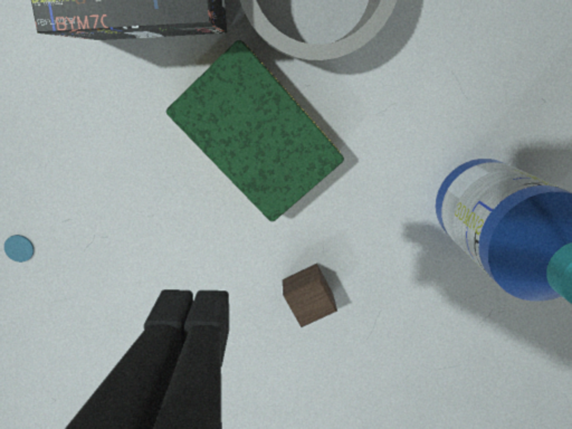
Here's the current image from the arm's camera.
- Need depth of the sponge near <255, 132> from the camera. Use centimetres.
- 31.8 cm
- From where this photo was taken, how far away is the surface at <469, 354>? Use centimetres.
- 40.4 cm
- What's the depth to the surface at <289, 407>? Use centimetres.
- 41.6 cm
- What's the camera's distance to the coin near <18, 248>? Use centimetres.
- 36.6 cm
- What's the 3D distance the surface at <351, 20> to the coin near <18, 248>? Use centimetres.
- 28.8 cm
